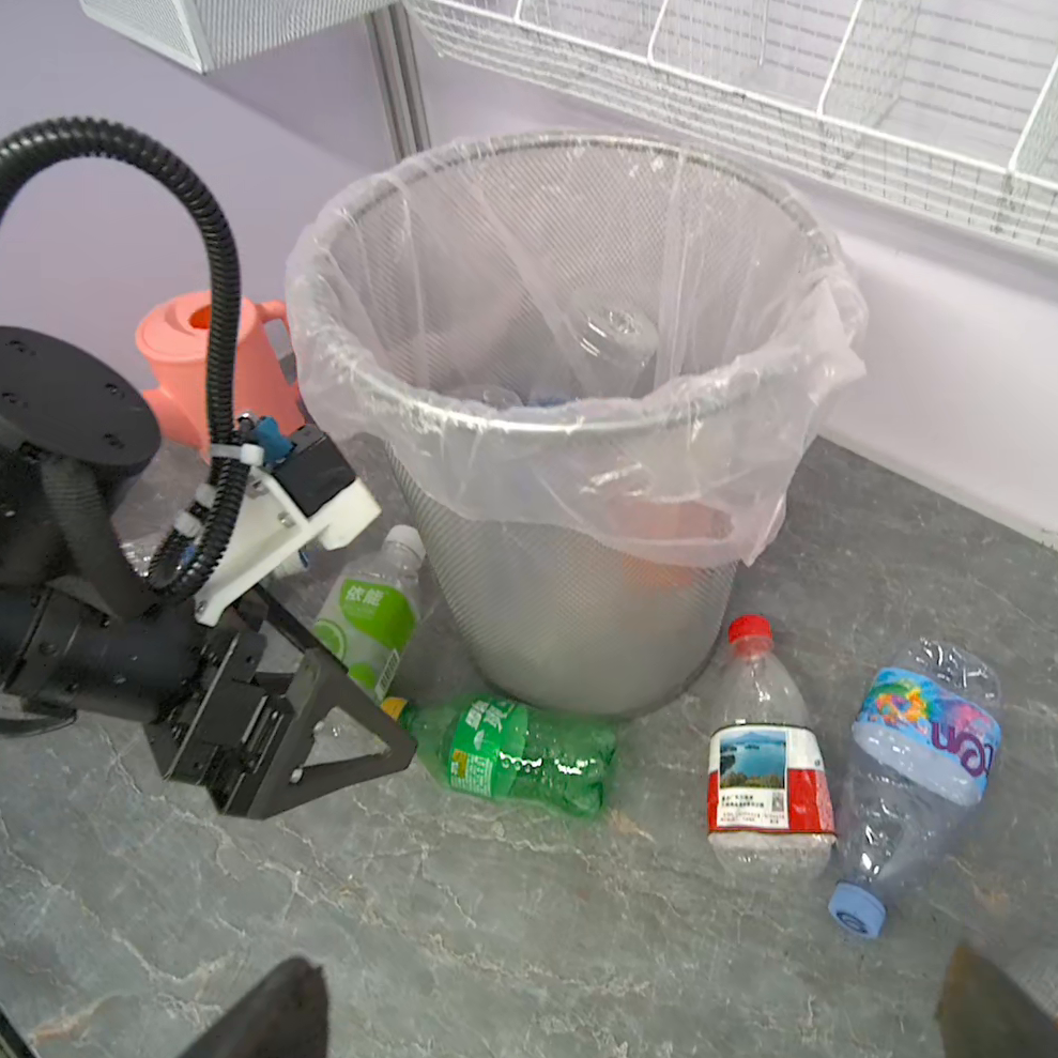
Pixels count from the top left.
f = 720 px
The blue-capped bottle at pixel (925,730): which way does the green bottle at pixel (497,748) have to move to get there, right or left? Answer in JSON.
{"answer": "right"}
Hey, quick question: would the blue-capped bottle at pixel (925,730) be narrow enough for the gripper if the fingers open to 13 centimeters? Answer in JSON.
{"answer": true}
